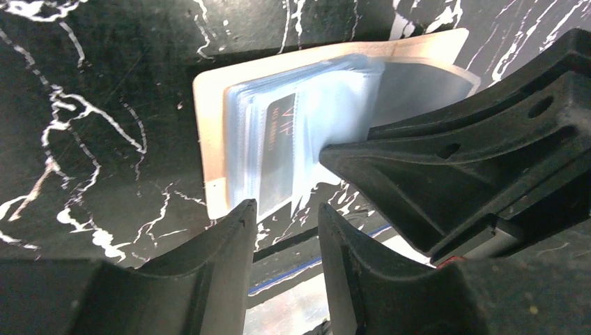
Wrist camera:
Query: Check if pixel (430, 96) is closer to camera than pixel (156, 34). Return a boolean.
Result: False
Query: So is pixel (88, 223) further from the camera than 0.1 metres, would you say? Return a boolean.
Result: True
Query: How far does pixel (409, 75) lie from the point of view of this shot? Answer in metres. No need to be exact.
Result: 0.16 metres
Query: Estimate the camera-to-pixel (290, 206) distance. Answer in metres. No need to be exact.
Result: 0.23 metres
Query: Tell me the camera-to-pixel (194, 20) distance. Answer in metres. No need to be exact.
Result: 0.10 metres
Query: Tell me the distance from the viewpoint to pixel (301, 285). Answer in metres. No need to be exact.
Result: 0.41 metres
